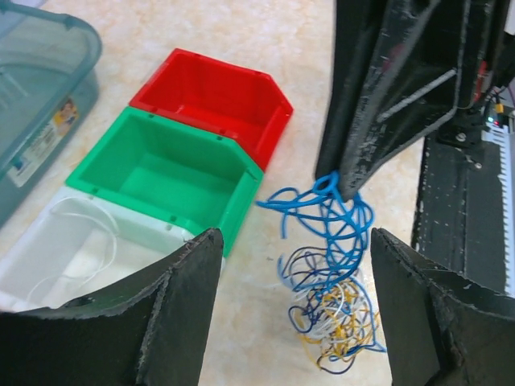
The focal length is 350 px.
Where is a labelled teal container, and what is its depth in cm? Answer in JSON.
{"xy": [22, 48], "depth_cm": 52.6}
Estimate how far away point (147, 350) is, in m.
0.075
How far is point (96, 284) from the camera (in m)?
0.382
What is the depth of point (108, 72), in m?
0.548
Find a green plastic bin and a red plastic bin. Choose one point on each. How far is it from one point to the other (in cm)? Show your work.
Green plastic bin: at (175, 172), depth ≈ 46.5 cm
Red plastic bin: at (220, 96), depth ≈ 51.1 cm
Offset across the image ≈ 12.5 cm
Depth offset = 51.1 - 46.5 = 4.6 cm
Straight-line distance = √(offset across the image² + depth offset²) = √(12.5² + 4.6²) = 13.3 cm
